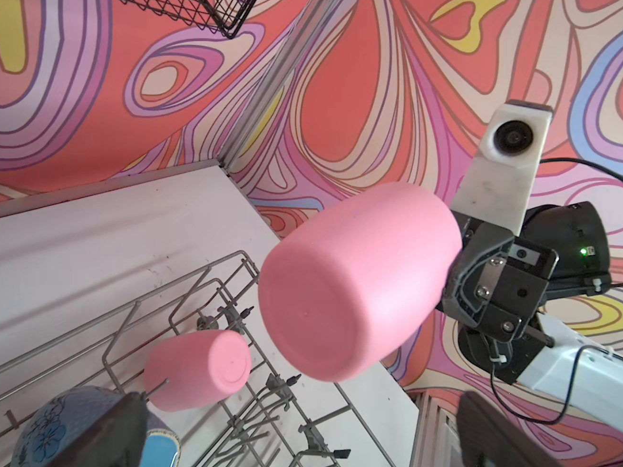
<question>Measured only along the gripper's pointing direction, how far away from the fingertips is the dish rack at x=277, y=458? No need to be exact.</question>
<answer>8 in</answer>
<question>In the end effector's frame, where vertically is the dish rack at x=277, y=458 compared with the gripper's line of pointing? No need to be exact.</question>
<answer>down: 15 in</answer>
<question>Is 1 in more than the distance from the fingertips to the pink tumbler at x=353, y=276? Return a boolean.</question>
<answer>false</answer>
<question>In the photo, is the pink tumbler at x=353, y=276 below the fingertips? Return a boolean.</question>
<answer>false</answer>
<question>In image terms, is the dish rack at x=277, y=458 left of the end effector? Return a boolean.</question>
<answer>true</answer>
